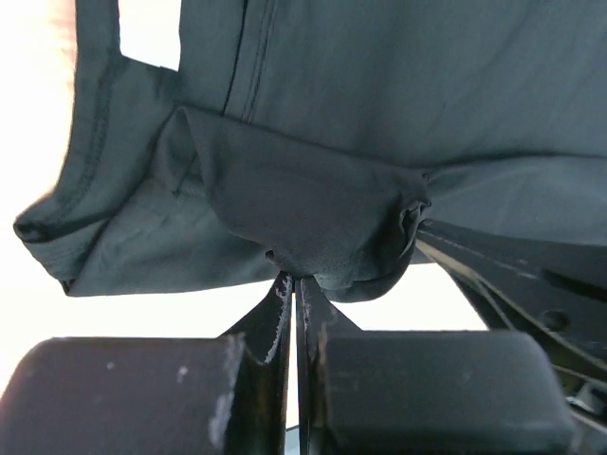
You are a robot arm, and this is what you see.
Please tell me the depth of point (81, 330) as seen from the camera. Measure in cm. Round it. Estimated at 21 centimeters.
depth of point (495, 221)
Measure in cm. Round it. Somewhere near 33 centimeters.
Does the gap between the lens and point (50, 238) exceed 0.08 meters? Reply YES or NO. YES.
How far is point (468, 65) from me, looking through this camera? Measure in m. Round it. Looks like 0.23 meters.
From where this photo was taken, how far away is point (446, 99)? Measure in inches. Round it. Maybe 9 inches.
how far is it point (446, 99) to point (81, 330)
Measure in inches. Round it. I'd say 10 inches.
